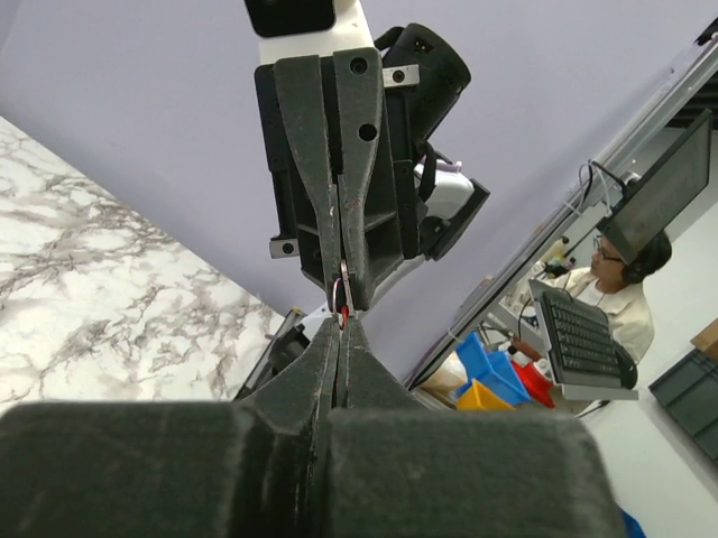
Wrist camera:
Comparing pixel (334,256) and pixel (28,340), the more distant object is pixel (28,340).
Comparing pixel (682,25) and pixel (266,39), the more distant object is pixel (682,25).
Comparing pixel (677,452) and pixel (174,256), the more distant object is pixel (677,452).
